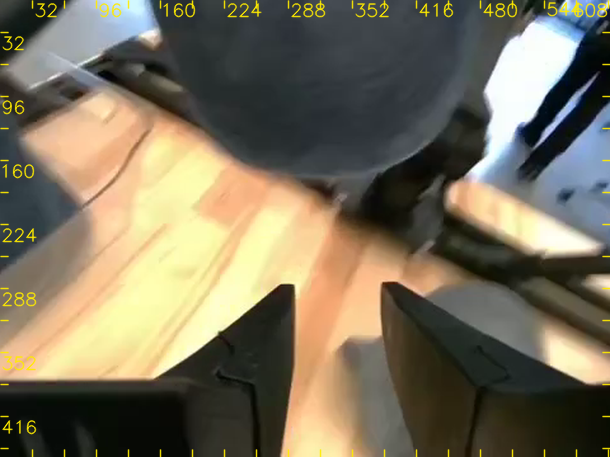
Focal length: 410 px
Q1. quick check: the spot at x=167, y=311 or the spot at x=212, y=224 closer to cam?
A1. Looks like the spot at x=167, y=311.

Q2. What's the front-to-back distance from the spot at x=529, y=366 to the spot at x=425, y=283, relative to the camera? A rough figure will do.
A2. by 38 centimetres

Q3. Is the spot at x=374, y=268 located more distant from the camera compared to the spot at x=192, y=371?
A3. yes

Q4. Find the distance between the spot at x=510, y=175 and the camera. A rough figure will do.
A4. It's 237 centimetres away.

